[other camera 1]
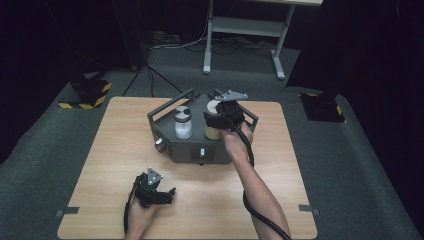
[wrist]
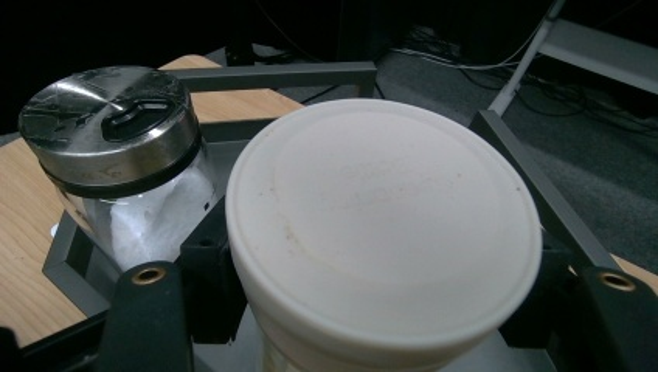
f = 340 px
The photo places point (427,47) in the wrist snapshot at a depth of eight feet.
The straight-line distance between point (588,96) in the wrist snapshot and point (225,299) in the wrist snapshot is nine feet.
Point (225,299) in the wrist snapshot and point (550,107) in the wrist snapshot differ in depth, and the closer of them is point (225,299) in the wrist snapshot.
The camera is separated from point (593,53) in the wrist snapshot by five feet.
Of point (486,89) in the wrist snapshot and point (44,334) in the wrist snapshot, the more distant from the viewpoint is point (486,89) in the wrist snapshot.
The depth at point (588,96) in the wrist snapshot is seven feet.
